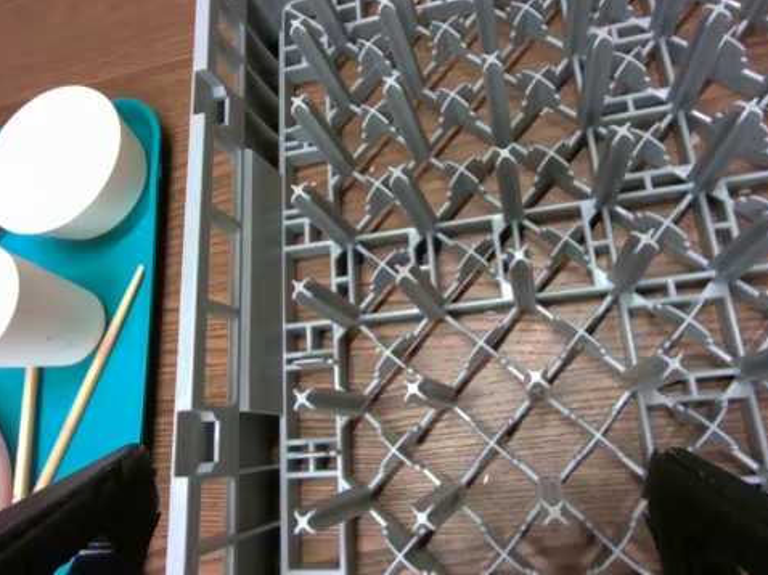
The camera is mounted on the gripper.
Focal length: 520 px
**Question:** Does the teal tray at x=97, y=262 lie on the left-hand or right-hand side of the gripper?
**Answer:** left

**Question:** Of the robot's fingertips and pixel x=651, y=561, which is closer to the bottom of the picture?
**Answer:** pixel x=651, y=561

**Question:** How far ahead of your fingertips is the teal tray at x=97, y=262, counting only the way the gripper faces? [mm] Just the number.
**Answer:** 300

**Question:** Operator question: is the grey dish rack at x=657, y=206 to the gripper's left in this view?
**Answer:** no

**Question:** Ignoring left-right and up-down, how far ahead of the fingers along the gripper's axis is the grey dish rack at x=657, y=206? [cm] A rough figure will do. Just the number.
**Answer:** 23

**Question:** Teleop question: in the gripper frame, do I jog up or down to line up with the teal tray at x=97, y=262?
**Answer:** down

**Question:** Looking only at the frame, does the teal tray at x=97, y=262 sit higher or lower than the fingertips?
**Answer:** higher

